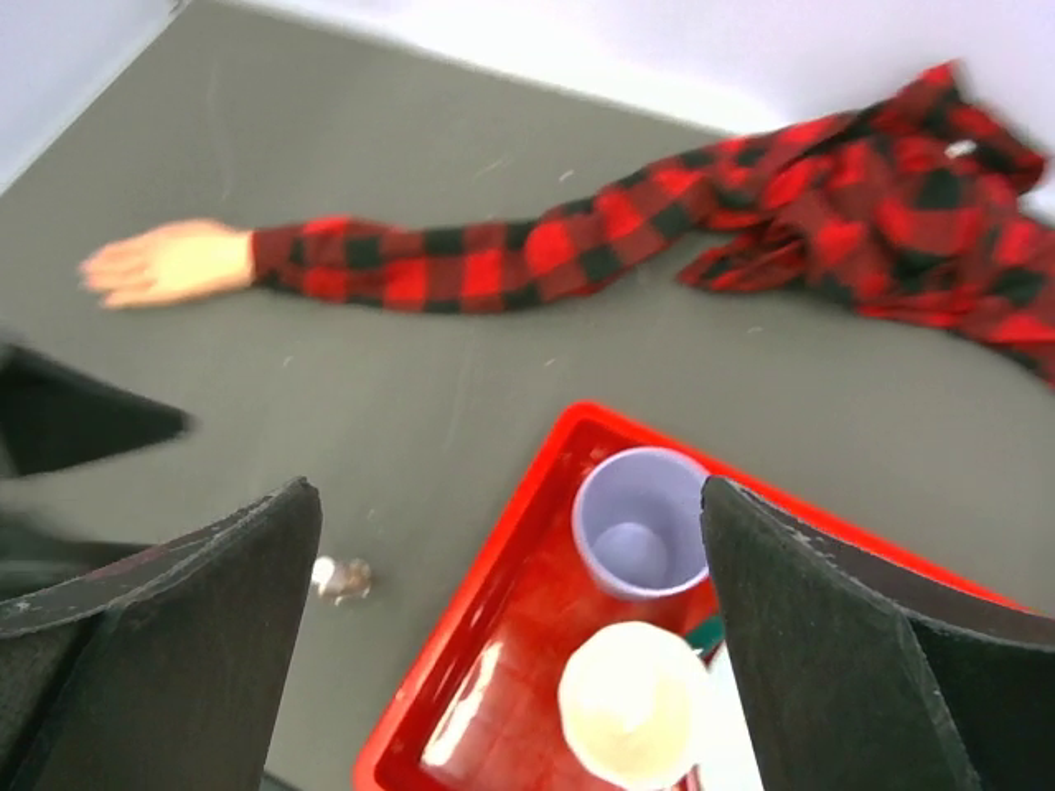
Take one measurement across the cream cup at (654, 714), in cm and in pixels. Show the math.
Real size ≈ 8.1 cm
Opposite edges: (565, 672), (705, 738)
Size in the image = √((705 - 565)² + (738 - 672)²) = 155 px
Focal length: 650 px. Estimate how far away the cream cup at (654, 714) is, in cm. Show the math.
Distance from the camera = focal length × real size / size in the image = 650 × 8.1 / 155 = 34.0 cm
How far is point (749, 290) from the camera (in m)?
0.596
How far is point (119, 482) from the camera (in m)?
0.543
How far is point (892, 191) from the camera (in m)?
0.546
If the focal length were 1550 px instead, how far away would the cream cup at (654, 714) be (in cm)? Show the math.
Distance from the camera = focal length × real size / size in the image = 1550 × 8.1 / 155 = 81.0 cm
